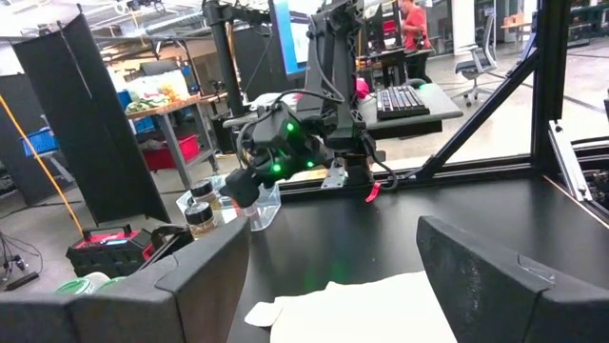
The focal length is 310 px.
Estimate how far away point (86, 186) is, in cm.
294.0
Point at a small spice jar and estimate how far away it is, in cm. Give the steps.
Location: (200, 212)
Edge pixels: (188, 223), (212, 214)
Size in the image = sqrt((212 - 188)^2 + (223 - 214)^2) = 26 px
Actual size: about 4.1 cm
Distance = focal length * actual size / size in the image = 310 * 4.1 / 26 = 48.9 cm
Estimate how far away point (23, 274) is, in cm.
248.4
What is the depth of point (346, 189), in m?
0.688
